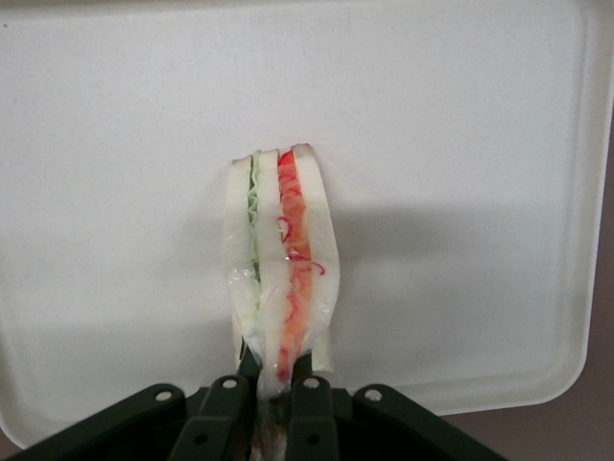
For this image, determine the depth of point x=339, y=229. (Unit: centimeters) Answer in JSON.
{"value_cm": 22.9}

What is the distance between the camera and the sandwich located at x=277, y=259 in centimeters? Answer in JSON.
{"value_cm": 16.1}

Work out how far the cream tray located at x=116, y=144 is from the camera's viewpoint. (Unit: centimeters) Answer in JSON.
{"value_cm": 20.9}

